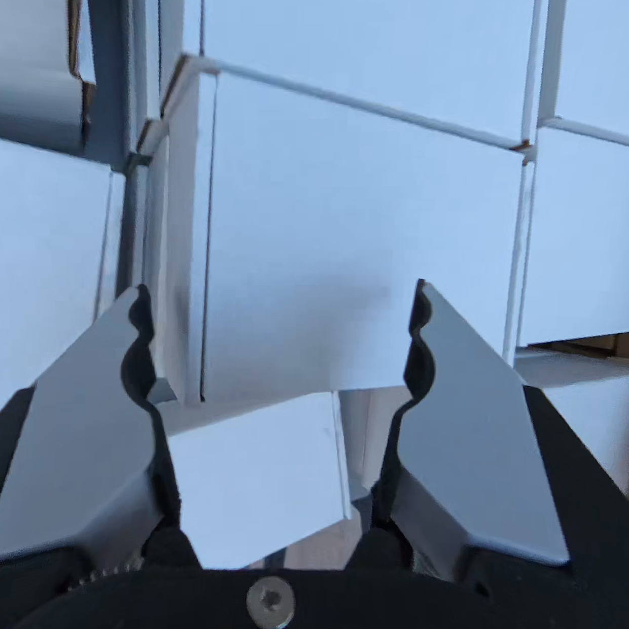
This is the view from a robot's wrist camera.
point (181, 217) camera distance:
5.3 inches
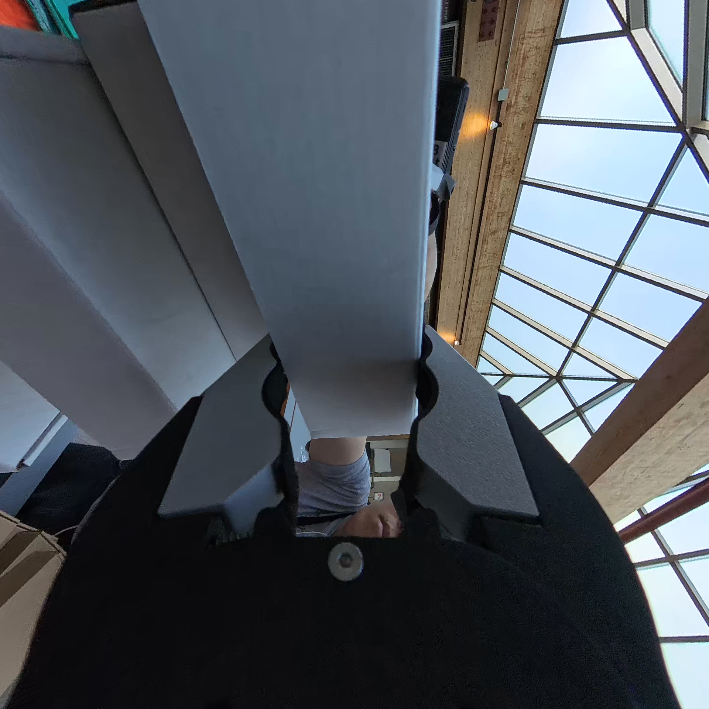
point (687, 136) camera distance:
129.5 inches
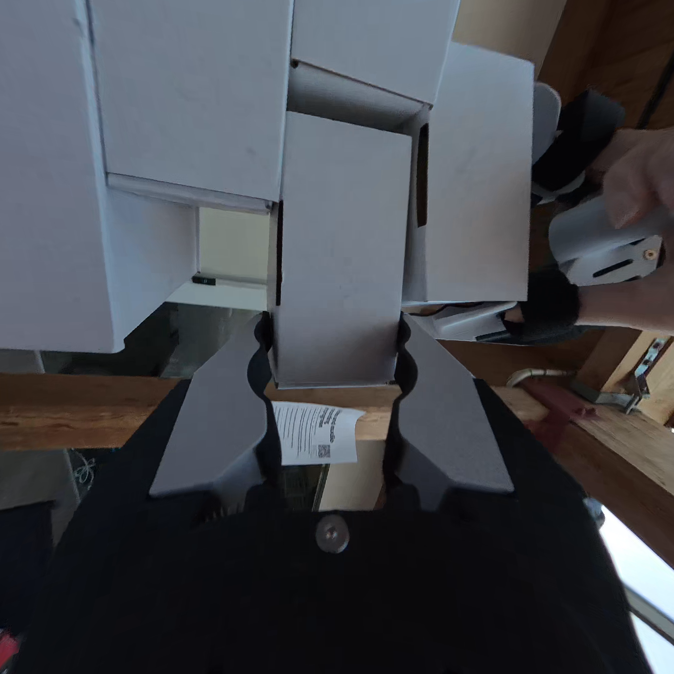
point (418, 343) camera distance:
4.2 inches
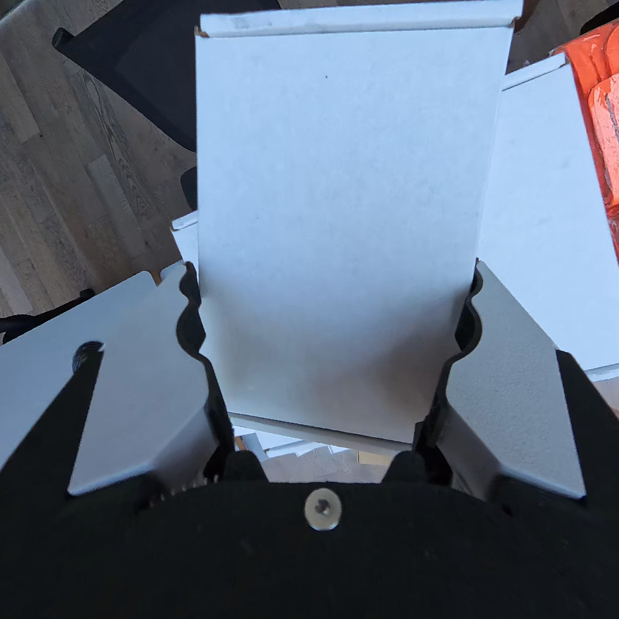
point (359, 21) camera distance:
3.8 inches
